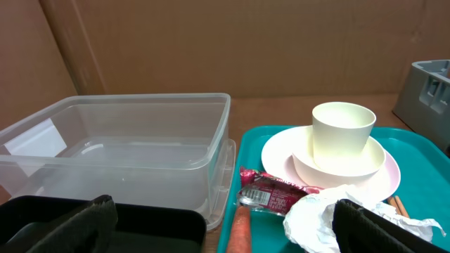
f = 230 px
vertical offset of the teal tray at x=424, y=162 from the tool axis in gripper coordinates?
12.4 centimeters down
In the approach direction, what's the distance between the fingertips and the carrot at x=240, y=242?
roughly 8.4 centimeters
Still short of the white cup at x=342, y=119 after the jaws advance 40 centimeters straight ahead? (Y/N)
N
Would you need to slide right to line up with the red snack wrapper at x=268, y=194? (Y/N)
Y
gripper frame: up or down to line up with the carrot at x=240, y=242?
down
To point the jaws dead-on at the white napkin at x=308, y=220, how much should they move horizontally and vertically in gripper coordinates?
7.3 centimeters right and 8.8 centimeters down
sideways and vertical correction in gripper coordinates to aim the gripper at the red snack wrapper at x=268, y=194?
4.8 centimeters right and 10.8 centimeters down
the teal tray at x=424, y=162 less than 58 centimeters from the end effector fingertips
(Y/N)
Y
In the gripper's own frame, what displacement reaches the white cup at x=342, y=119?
16.3 centimeters right, 5.8 centimeters down and 21.8 centimeters forward
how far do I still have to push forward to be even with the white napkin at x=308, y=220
roughly 7.1 centimeters
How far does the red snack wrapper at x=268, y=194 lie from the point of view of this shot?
roughly 25.5 centimeters
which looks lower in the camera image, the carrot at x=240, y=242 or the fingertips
the carrot at x=240, y=242
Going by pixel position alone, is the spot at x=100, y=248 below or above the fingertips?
below
